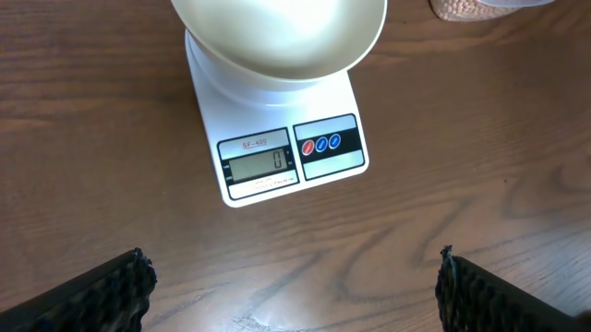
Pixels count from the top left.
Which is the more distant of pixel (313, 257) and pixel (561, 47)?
Pixel (561, 47).
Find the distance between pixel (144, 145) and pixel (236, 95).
0.096 m.
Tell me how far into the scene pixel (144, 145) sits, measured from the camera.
0.272 m.
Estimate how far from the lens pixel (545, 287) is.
0.367 m.
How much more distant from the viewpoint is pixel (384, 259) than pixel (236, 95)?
0.051 m.
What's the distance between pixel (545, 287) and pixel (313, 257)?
0.304 m.
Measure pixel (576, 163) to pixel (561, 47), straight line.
0.172 m.
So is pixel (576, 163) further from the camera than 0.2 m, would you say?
Yes.
